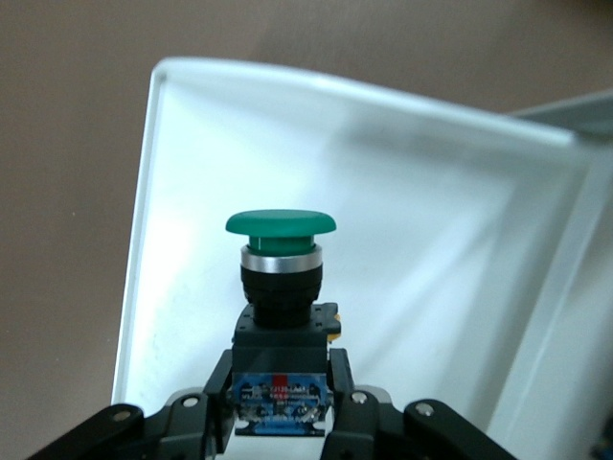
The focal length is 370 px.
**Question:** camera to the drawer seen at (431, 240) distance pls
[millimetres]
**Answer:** 221 mm

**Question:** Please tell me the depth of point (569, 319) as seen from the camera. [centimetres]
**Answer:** 21.7 cm

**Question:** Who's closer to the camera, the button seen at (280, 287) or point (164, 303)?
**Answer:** the button seen at (280, 287)

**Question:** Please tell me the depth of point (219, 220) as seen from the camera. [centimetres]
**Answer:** 22.1 cm

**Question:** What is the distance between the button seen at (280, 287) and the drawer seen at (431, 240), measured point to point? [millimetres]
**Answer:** 128 mm

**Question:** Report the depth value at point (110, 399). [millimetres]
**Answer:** 319 mm

